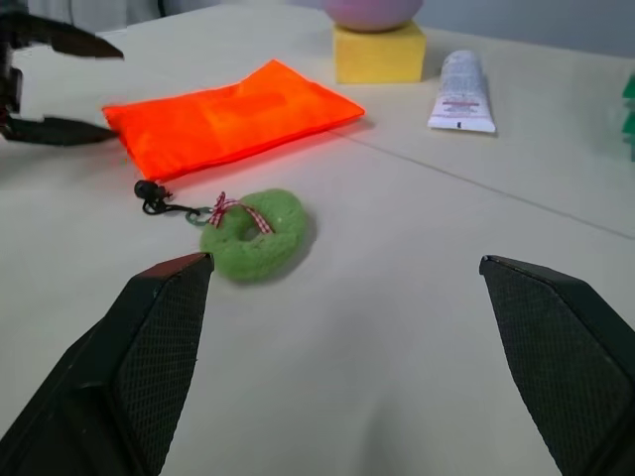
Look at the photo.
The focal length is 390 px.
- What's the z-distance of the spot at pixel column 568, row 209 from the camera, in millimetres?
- 265 mm
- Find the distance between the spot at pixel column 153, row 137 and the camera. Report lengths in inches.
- 12.1 in
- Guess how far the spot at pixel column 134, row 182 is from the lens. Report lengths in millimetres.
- 304 mm
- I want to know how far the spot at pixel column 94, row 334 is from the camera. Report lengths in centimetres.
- 6.1 cm
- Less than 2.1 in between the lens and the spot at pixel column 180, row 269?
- No
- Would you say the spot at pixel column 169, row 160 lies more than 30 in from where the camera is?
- No
